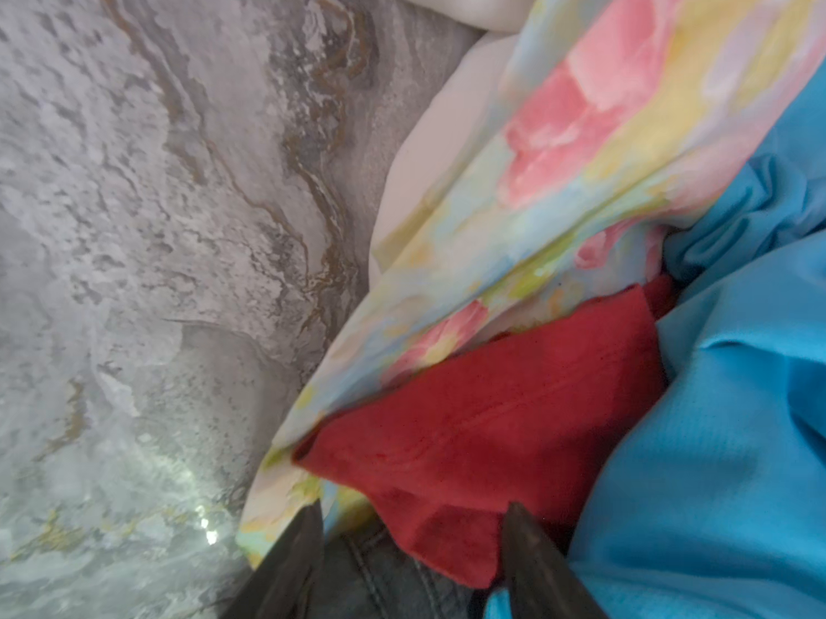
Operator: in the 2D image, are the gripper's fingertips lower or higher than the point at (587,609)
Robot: The gripper's fingertips are higher in the 2D image.
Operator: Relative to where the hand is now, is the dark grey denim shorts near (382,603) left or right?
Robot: Left, no doubt.
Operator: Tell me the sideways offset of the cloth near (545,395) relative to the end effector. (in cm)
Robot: 4.7 centimeters right to line up with the cloth near (545,395).
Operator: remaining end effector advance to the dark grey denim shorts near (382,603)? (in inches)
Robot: That'd be 0.5 inches.
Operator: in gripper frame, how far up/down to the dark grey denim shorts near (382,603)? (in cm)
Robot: The up/down offset of the dark grey denim shorts near (382,603) from the tool axis, in the gripper frame, is 5.6 centimeters down.
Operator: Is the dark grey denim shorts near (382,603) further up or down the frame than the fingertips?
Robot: In the frame, the dark grey denim shorts near (382,603) appears further down.
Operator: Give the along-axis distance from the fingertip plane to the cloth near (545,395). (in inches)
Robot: 1.7 inches in the pointing direction.
